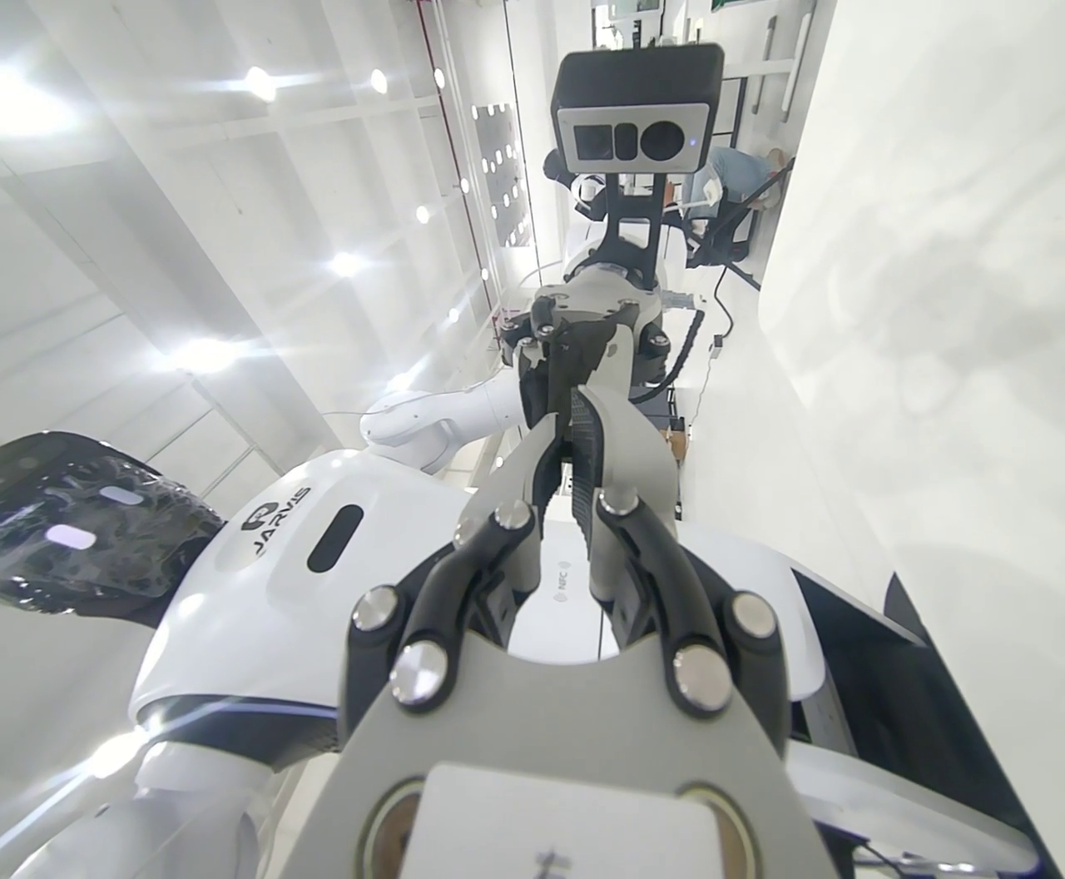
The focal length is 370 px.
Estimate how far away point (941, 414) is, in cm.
23.3
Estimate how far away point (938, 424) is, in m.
0.235
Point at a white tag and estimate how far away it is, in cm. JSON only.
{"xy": [482, 822], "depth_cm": 4.5}
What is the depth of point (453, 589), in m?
0.071
